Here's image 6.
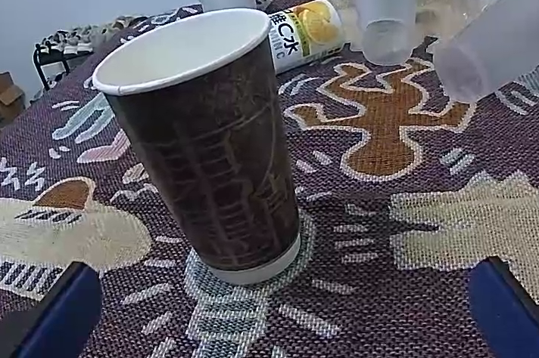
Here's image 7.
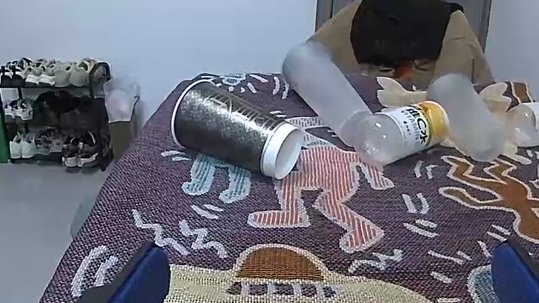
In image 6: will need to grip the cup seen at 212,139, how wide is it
Just about 7.0cm.
